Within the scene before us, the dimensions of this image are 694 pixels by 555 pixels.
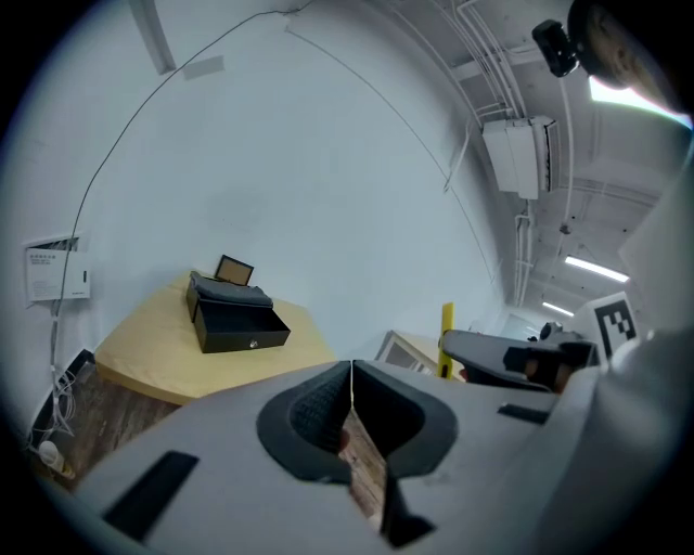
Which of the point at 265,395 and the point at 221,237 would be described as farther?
the point at 221,237

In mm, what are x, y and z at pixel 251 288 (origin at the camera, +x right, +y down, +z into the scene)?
(-338, 40, 520)

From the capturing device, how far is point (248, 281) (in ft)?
2.29

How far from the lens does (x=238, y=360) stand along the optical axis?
30.7cm

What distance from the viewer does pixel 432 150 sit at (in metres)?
1.03

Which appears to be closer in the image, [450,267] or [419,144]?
[419,144]

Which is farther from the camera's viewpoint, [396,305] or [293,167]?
[396,305]

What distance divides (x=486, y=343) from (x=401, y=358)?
1678mm

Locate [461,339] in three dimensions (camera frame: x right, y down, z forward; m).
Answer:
(0.104, 0.058, 0.129)

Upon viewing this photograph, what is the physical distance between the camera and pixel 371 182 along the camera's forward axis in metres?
0.86

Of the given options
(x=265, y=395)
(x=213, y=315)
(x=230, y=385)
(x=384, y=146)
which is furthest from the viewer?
(x=384, y=146)

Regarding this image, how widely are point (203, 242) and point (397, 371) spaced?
0.82m

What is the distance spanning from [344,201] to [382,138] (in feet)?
1.65

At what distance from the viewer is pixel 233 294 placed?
0.41 meters

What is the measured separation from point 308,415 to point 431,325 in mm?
1880

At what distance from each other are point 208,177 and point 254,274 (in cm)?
47.8

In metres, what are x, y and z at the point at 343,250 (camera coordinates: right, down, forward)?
(-0.029, -0.147, 0.897)

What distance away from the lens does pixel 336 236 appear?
856 mm

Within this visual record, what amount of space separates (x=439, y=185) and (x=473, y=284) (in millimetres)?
1561

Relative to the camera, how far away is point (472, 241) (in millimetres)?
1661

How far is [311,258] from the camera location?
2.699ft

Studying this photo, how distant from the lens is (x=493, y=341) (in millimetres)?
105

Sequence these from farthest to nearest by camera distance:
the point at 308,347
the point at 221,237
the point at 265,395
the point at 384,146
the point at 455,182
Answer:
the point at 455,182 > the point at 384,146 > the point at 221,237 > the point at 308,347 > the point at 265,395
